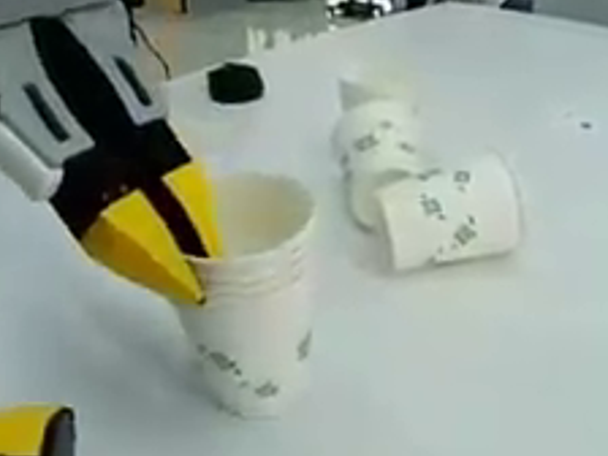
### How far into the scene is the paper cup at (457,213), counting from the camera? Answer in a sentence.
The camera is 13.3 inches from the paper cup at (457,213).

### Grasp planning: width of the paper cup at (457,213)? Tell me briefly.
2.2 inches wide.

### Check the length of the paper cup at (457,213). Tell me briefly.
Roughly 3.3 inches at its longest.

